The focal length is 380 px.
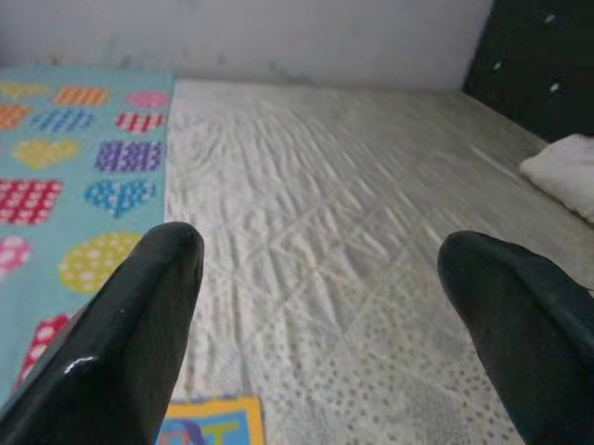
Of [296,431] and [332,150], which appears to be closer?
[296,431]

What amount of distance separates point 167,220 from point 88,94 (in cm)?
59.8

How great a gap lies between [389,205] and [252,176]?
293mm

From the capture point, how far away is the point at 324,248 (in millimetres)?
642

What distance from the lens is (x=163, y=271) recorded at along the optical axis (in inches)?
2.98

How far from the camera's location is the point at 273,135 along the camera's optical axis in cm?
97.7

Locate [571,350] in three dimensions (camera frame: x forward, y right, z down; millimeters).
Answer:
(61, 44, 21)

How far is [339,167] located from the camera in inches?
35.05

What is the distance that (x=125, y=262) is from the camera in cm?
7.8

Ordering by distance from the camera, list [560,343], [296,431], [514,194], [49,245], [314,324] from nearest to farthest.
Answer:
1. [560,343]
2. [296,431]
3. [314,324]
4. [49,245]
5. [514,194]

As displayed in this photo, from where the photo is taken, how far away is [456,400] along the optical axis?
45.0 centimetres

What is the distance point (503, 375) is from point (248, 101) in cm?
117.5

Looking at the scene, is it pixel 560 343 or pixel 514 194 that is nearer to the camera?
pixel 560 343

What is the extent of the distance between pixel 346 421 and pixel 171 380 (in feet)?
1.27

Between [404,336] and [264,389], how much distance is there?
206mm

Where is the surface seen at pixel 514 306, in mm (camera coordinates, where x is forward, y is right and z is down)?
(73, 42, 16)

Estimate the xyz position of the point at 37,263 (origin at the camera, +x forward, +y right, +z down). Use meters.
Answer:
(0.533, -0.374, 0.058)

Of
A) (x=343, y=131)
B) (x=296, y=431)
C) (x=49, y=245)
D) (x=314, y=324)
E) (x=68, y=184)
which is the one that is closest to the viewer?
(x=296, y=431)

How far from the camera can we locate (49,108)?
2.984ft

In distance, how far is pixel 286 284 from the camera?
56.4cm

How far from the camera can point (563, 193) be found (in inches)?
34.78

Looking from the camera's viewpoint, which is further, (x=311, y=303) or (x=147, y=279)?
(x=311, y=303)

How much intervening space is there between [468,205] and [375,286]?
388 millimetres
